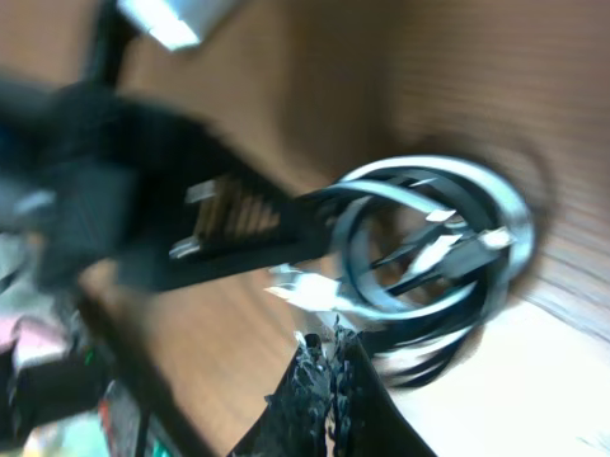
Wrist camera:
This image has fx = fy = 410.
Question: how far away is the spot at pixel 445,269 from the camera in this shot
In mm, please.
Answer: Estimated at 156 millimetres.

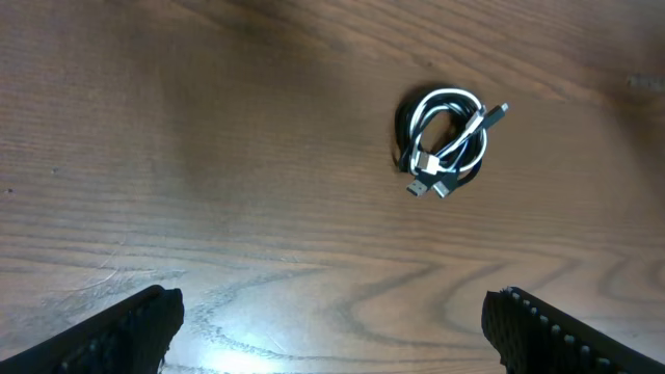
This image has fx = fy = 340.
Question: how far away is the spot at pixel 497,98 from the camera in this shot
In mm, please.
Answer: Estimated at 340 millimetres.

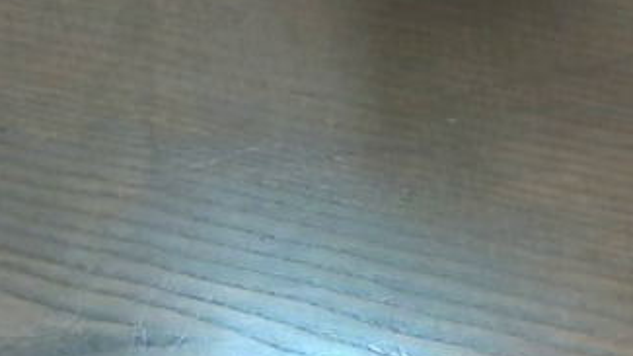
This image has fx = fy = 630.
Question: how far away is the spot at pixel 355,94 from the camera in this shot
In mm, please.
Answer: Estimated at 237 millimetres.

